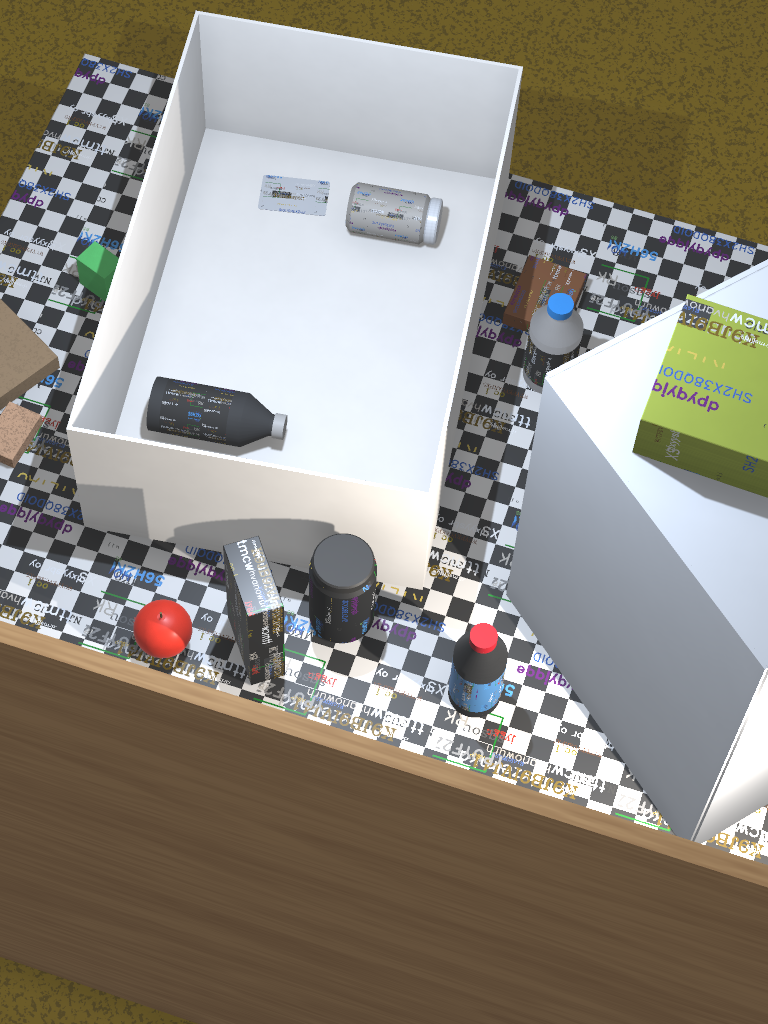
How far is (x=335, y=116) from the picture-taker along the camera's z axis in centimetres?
276.6

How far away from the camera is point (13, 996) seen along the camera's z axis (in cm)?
295.0

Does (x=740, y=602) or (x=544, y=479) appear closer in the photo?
(x=740, y=602)

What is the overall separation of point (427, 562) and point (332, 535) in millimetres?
162

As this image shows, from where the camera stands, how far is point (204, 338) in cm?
268.3

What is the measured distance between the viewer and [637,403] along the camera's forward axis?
2.11m

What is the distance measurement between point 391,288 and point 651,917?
3.166 ft

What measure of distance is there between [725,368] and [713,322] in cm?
5.2

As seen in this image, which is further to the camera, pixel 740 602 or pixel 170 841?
pixel 170 841

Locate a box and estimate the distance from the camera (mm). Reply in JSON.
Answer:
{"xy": [255, 609], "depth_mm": 2317}

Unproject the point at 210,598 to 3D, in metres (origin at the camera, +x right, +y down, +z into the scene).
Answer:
(-0.198, 0.099, 2.517)

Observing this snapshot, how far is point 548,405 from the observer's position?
7.040ft

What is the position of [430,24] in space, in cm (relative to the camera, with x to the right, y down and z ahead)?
(8.0, -83.8, 378.5)

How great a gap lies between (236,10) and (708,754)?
201.9cm

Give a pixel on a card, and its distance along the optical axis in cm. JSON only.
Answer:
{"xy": [294, 195], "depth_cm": 279.0}

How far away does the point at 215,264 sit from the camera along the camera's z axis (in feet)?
8.98

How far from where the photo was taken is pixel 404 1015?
2596 mm

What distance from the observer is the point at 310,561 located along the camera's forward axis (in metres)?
2.41
